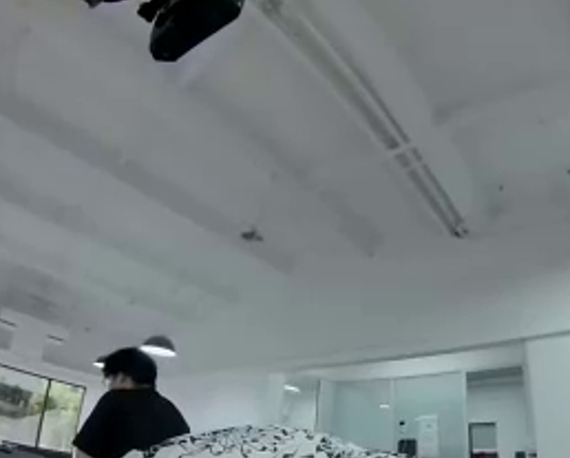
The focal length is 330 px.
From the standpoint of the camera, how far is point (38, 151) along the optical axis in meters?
3.28

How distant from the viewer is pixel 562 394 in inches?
79.83

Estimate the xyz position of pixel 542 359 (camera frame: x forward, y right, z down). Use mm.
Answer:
(2233, 2243, 1048)

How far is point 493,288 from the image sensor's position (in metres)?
2.78

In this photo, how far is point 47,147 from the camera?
3278 millimetres

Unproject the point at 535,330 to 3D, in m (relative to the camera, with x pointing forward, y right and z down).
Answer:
(2.364, 2.223, 0.816)

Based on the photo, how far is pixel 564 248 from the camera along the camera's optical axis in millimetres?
2411

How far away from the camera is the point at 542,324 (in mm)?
2338

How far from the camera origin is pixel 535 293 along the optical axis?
97.48 inches

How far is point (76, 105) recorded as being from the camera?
9.866ft

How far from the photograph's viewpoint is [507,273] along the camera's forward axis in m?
2.73

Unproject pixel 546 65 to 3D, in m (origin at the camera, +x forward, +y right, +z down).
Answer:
(1.934, 1.788, -1.276)
